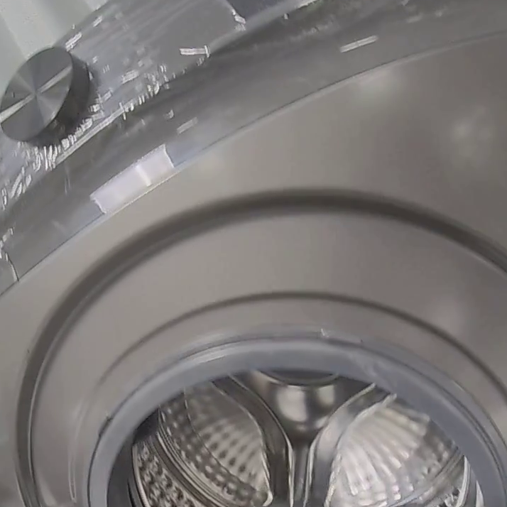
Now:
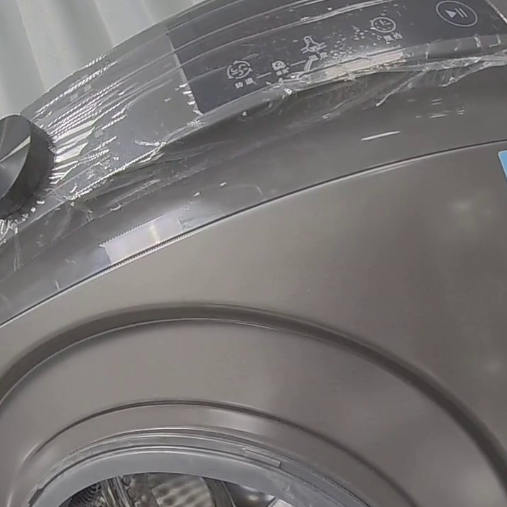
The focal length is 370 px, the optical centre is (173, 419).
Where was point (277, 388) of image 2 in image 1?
[344, 268]
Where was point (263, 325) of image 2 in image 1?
[328, 207]
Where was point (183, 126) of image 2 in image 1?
[228, 32]
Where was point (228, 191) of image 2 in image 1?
[278, 86]
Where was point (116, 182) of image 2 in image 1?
[166, 90]
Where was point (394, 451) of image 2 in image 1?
[464, 318]
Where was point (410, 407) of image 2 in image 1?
[474, 272]
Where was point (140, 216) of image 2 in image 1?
[194, 119]
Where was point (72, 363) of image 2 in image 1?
[134, 278]
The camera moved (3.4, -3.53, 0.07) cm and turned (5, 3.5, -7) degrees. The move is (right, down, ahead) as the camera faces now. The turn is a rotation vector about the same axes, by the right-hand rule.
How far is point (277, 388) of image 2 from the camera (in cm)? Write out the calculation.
Match in image 1: (344, 268)
Lens distortion: too large to triangulate
Depth ≈ 18.0 cm
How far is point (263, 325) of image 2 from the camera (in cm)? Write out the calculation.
Match in image 1: (328, 207)
Lens distortion: too large to triangulate
Depth ≈ 16.9 cm
